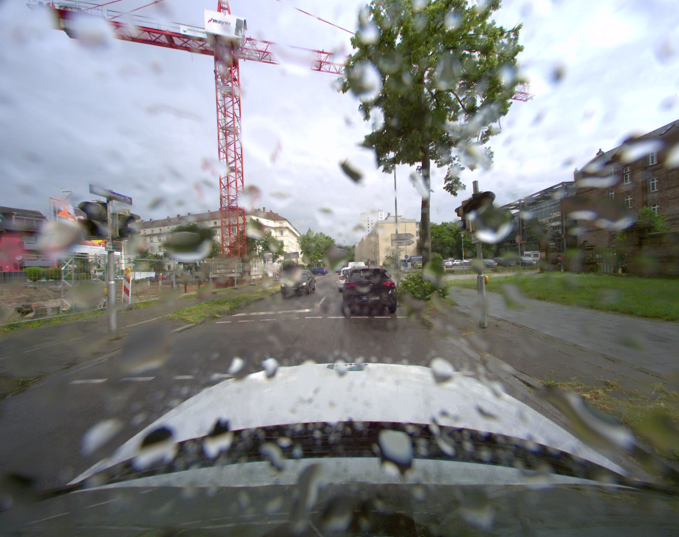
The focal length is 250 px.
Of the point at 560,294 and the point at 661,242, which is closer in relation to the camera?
the point at 560,294

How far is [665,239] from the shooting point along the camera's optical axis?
1199cm

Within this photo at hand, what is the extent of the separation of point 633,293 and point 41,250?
7030 centimetres

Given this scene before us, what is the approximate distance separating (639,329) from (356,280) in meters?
6.16

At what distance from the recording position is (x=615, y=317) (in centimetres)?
558

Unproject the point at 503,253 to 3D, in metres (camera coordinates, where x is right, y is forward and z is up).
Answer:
(48.04, 76.60, 4.06)

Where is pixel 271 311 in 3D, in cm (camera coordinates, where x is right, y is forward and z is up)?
(-273, 952, -164)

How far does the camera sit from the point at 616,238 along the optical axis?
14.9 metres

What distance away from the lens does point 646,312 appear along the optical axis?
5.54m

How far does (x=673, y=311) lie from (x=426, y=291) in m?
5.62

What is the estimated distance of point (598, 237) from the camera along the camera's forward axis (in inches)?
1849

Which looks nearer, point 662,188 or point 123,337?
point 123,337

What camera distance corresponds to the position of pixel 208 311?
9061mm

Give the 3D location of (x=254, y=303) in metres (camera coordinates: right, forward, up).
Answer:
(-4.40, 12.51, -1.76)

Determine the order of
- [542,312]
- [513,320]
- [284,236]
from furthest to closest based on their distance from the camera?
[284,236], [542,312], [513,320]

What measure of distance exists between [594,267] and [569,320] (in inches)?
584

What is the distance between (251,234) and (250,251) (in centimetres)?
268

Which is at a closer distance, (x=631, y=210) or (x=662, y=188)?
(x=662, y=188)

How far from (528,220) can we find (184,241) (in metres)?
79.2

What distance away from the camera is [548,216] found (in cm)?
5843

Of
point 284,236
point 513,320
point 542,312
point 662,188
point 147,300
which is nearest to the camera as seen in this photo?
point 513,320

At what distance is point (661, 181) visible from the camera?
3693 cm

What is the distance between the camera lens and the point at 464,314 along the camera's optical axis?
699 cm
